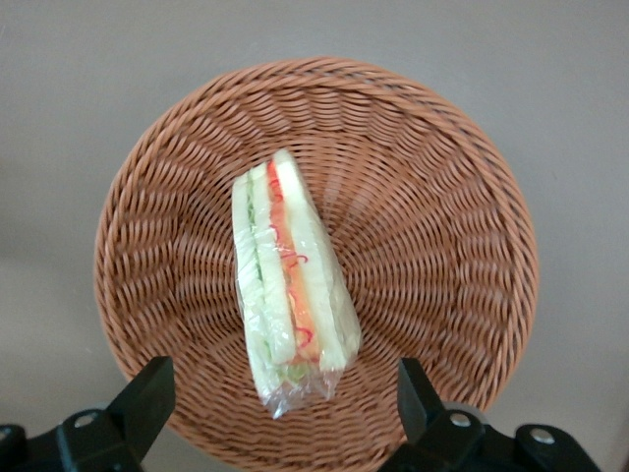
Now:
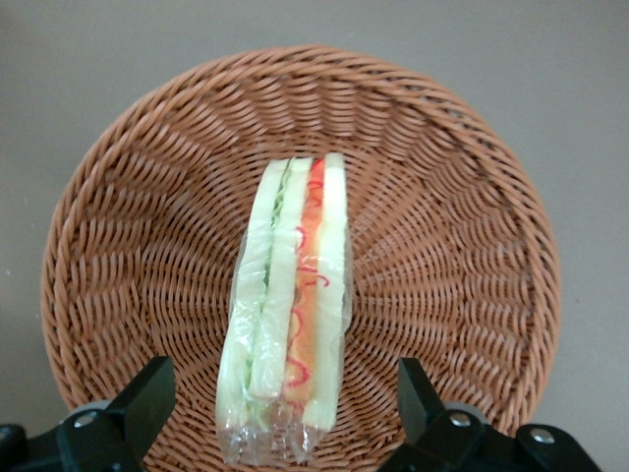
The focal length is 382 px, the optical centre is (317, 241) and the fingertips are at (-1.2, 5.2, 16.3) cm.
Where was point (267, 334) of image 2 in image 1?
[270, 317]
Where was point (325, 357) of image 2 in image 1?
[320, 315]
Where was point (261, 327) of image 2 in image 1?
[265, 313]
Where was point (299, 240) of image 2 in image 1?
[274, 235]
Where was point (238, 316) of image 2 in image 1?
[247, 312]
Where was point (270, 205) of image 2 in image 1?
[245, 215]
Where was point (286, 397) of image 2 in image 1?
[300, 357]
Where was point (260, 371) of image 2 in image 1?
[273, 345]
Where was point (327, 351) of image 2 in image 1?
[320, 311]
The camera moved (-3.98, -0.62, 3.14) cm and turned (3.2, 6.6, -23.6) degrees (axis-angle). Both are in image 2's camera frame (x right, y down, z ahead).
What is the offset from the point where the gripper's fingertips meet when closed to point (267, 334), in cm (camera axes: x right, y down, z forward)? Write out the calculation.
Same point in image 1: (270, 317)
Lens distortion: small
Without the rotation = (270, 317) rotated by (-3.2, -6.6, 23.6) degrees = (193, 306)
Parallax in x = 193 − 267 = -74 px
Pixels from centre = 193 − 317 = -124 px
Depth = (focal length × move right − pixels from centre × move ahead) ÷ parallax = (382 × (-3.98) − (-124) × 3.14) ÷ (-74) = (-1520.36 − (-389.36)) ÷ (-74) = -1131 ÷ (-74) = 15.3 cm
Right of the camera = (x − centre x) × depth ÷ focal length = (267 − 317) × 15.3 ÷ 382 = -2.0 cm
Down from the camera = (y − centre y) × depth ÷ focal length = (334 − 241) × 15.3 ÷ 382 = 3.7 cm
Offset = (right, down, depth) − fingertips = (-2.0, 3.7, 15.3) − (-1.2, 5.2, 16.3) = (-0.8, -1.5, -1.0) cm
Would closing now pinch that exact spot? maybe
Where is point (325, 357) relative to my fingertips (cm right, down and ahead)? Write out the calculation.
Same point in image 1: (320, 315)
Lens distortion: small
Without the rotation = (320, 315) rotated by (-3.2, -6.6, 23.6) degrees = (242, 324)
Parallax in x = 242 − 325 = -83 px
Pixels from centre = 242 − 317 = -75 px
Depth = (focal length × move right − pixels from centre × move ahead) ÷ parallax = (382 × (-3.98) − (-75) × 3.14) ÷ (-83) = (-1520.36 − (-235.5)) ÷ (-83) = -1284.86 ÷ (-83) = 15.5 cm
Right of the camera = (x − centre x) × depth ÷ focal length = (325 − 317) × 15.5 ÷ 382 = 0.3 cm
Down from the camera = (y − centre y) × depth ÷ focal length = (357 − 241) × 15.5 ÷ 382 = 4.7 cm
Offset = (right, down, depth) − fingertips = (0.3, 4.7, 15.5) − (-1.2, 5.2, 16.3) = (1.5, -0.5, -0.8) cm
Would closing now pinch that exact spot? yes
